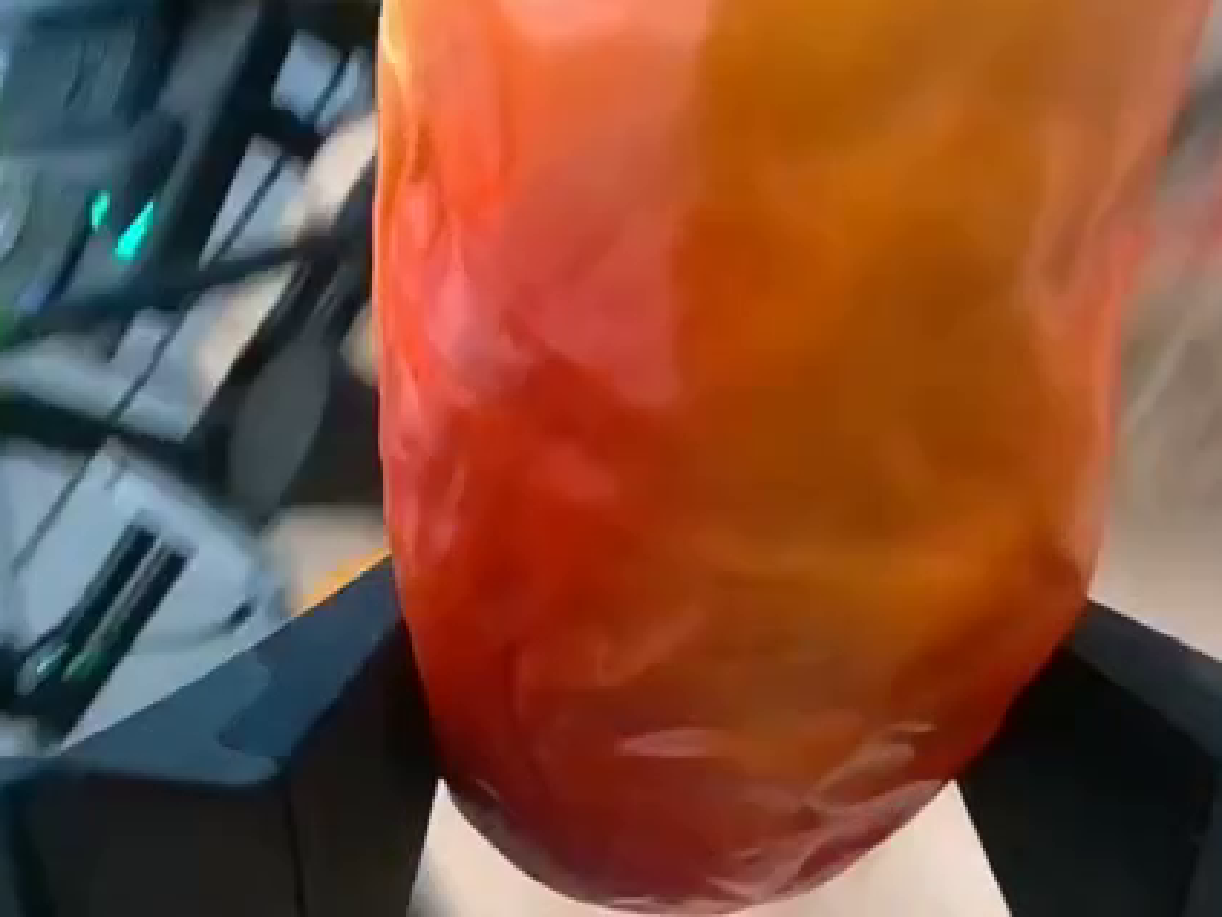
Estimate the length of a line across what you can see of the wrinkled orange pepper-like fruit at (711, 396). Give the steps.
Actual size ≈ 5.8 cm
Endpoints: (384, 396), (1111, 396)
Size in pixels = 1111 - 384 = 727 px
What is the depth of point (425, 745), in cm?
8.6
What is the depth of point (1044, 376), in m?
0.068
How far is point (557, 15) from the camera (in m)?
0.061
